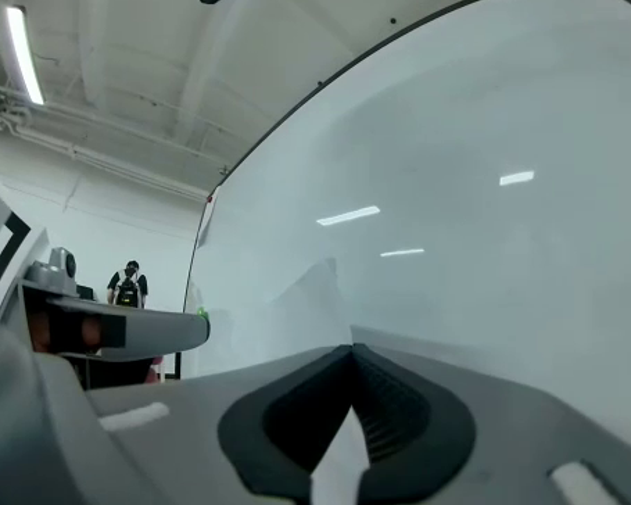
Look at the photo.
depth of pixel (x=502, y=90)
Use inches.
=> Relative to the camera, pixel (x=502, y=90) sits at a depth of 4.0 in.
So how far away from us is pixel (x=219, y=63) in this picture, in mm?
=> From the viewpoint of this photo, pixel (x=219, y=63) is 1739 mm away.
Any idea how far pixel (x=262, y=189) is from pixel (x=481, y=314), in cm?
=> The real-world distance between pixel (x=262, y=189) and pixel (x=481, y=314) is approximately 38.6 cm.
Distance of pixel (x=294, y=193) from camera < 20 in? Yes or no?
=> Yes
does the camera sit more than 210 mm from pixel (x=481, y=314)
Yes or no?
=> No
